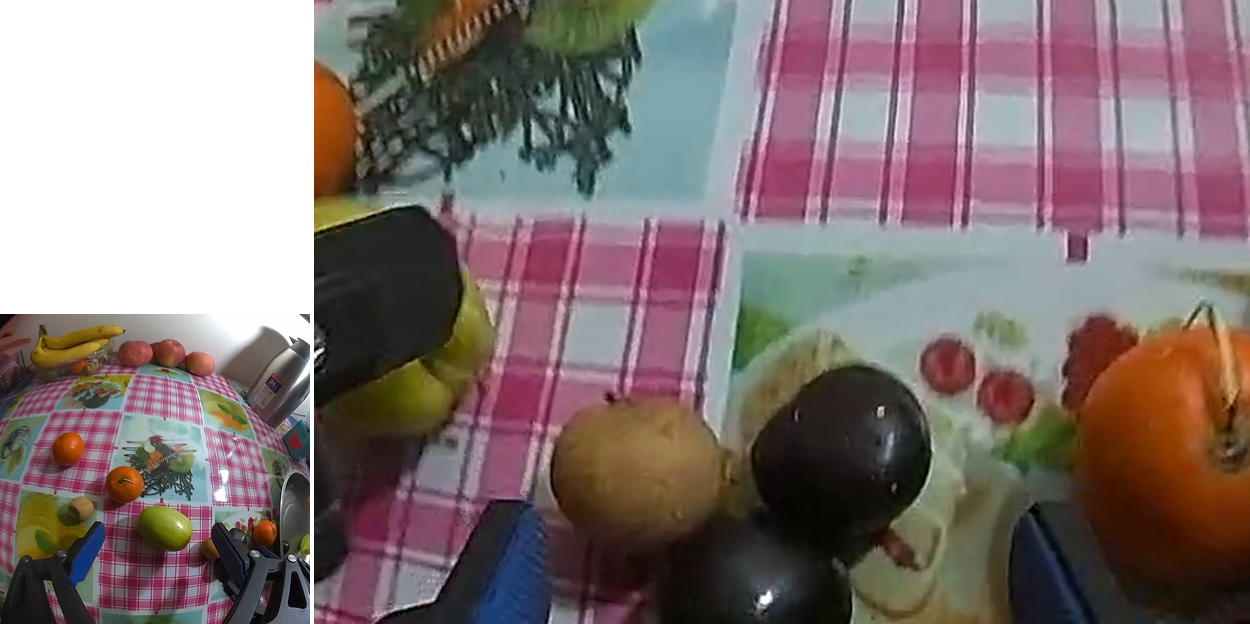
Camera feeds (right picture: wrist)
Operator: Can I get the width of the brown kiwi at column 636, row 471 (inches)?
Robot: 1.0
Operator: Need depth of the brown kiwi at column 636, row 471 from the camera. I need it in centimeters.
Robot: 14.1
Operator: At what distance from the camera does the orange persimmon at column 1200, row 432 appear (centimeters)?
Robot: 11.7
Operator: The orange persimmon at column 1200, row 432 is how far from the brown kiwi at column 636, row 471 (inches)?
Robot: 3.1
